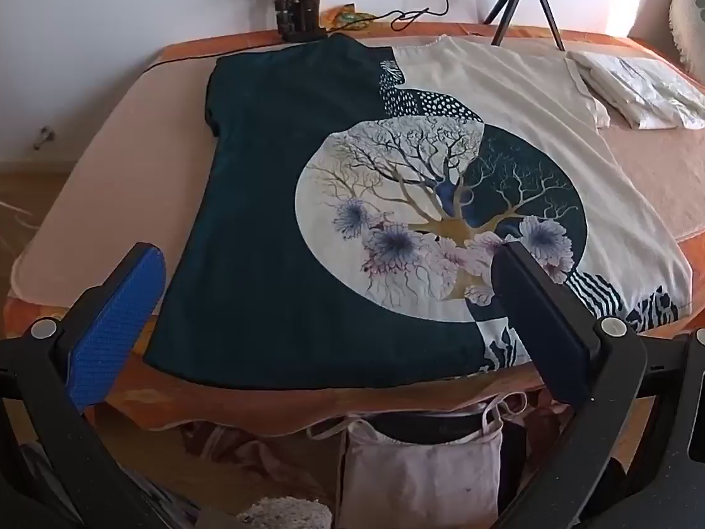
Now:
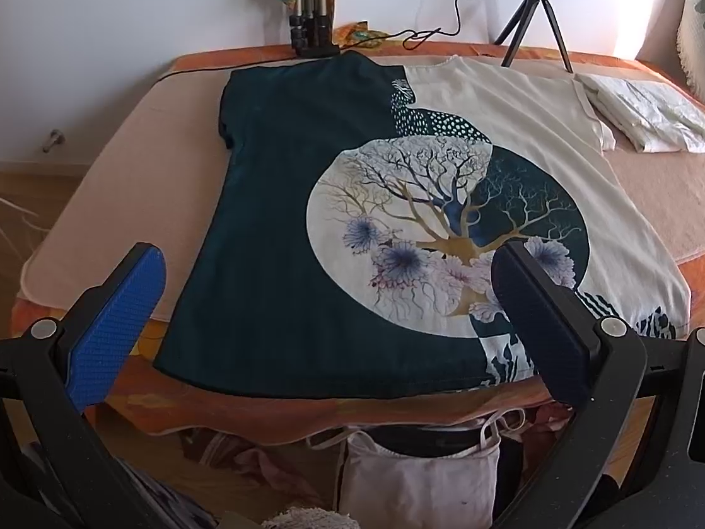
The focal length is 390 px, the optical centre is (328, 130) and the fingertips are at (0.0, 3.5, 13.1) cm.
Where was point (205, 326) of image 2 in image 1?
[196, 318]
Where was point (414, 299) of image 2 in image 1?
[408, 284]
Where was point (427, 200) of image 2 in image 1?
[418, 181]
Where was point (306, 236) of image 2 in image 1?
[296, 222]
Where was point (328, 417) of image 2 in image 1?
[327, 407]
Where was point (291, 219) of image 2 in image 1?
[281, 206]
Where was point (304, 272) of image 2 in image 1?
[295, 259]
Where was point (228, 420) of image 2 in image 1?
[226, 413]
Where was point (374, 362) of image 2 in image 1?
[370, 350]
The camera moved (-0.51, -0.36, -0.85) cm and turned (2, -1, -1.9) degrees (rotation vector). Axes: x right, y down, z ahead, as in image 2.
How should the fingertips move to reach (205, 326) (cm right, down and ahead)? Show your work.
Same point in image 1: (196, 318)
Lens distortion: too large to triangulate
Depth ≈ 26.5 cm
Right of the camera ≈ -9.6 cm
Down from the camera ≈ 15.2 cm
From the fingertips = (right, down, depth) − fingertips = (-9.6, 15.2, 26.5) − (0.0, 3.5, 13.1) = (-9.6, 11.7, 13.4) cm
Would closing now pinch that exact spot? no
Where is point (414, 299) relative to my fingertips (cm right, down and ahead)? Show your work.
Same point in image 1: (408, 284)
Lens distortion: too large to triangulate
Depth ≈ 27.7 cm
Right of the camera ≈ 6.7 cm
Down from the camera ≈ 13.1 cm
From the fingertips = (right, down, depth) − fingertips = (6.7, 13.1, 27.7) − (0.0, 3.5, 13.1) = (6.7, 9.6, 14.6) cm
Would closing now pinch that exact spot? no
